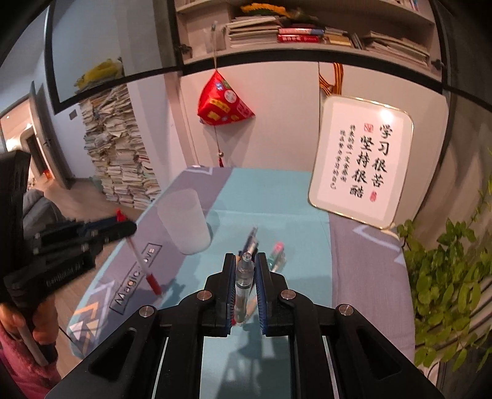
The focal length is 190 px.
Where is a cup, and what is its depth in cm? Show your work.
Pixel: (192, 240)
Edge pixels: (173, 191), (193, 253)
Size in pixels = sqrt((193 - 173)**2 + (253 - 191)**2) = 65 px
Real size ~ 11.5 cm
Depth = focal length * real size / size in pixels = 190 * 11.5 / 65 = 33.6 cm
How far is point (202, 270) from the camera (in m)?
0.301
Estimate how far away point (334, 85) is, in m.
0.461
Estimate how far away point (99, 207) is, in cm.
147.0
